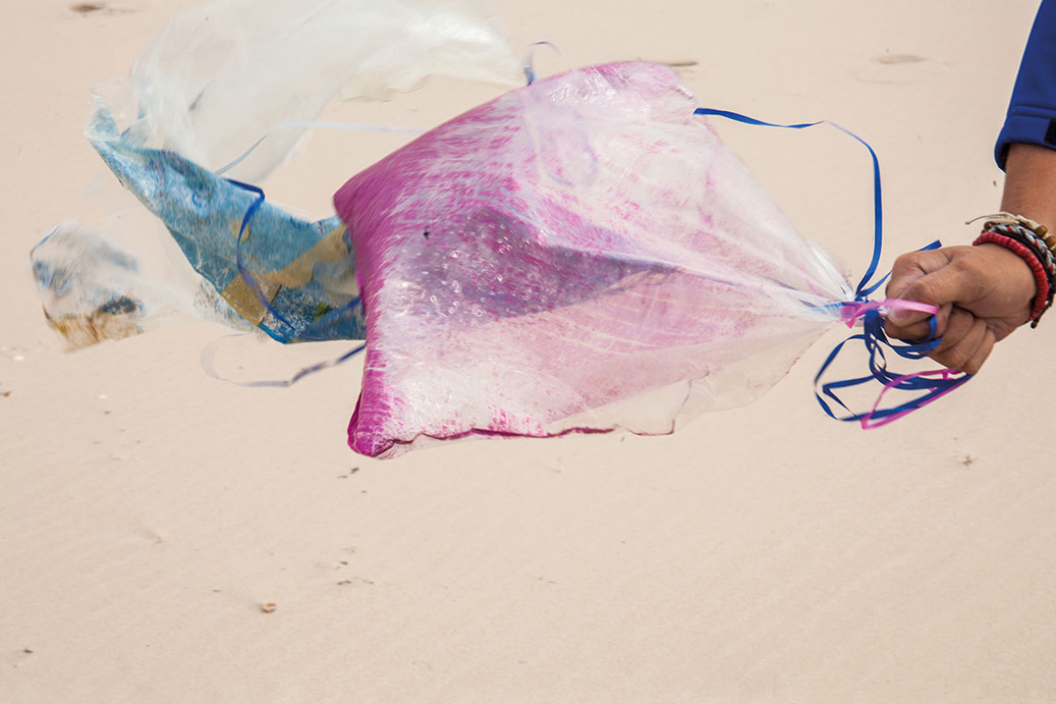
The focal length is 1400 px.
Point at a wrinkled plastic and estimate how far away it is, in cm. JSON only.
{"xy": [571, 270], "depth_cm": 96.6}
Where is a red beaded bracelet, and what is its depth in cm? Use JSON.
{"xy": [1030, 263], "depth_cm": 91.1}
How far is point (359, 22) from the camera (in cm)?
107.8
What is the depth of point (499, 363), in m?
0.961
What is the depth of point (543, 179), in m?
0.969
